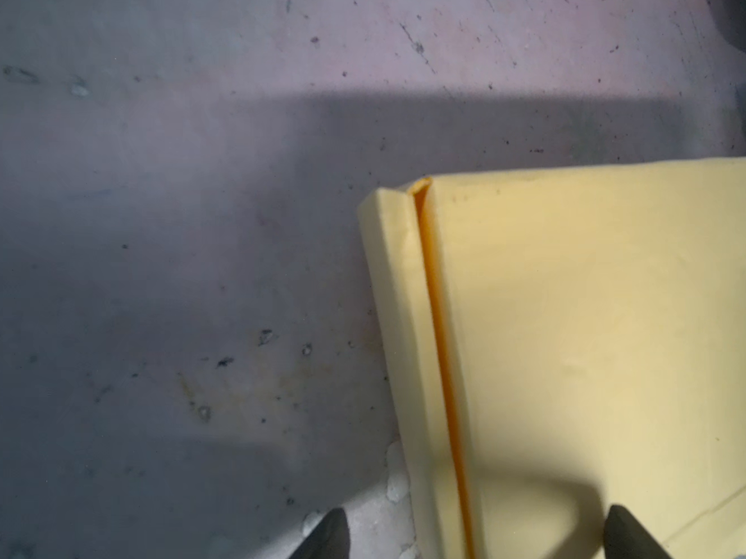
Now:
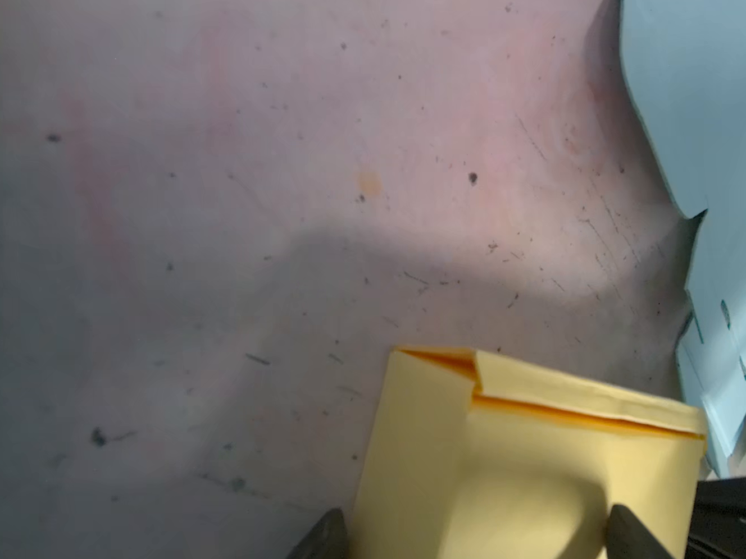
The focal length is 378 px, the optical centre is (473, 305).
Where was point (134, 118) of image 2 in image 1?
out of view
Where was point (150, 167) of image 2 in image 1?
out of view
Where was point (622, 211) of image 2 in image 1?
[706, 35]
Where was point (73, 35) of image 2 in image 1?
out of view
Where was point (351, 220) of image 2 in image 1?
out of view
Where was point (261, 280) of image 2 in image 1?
out of view
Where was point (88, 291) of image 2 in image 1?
out of view
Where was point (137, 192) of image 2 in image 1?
out of view
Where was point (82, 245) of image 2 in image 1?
out of view
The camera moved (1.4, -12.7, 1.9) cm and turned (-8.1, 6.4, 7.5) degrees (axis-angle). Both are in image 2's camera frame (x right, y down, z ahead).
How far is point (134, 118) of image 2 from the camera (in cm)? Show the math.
Same point in image 1: out of view, so can't triangulate
Estimated depth ≈ 7.1 cm
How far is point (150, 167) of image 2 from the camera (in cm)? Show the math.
Same point in image 1: out of view, so can't triangulate
Estimated depth ≈ 7.3 cm
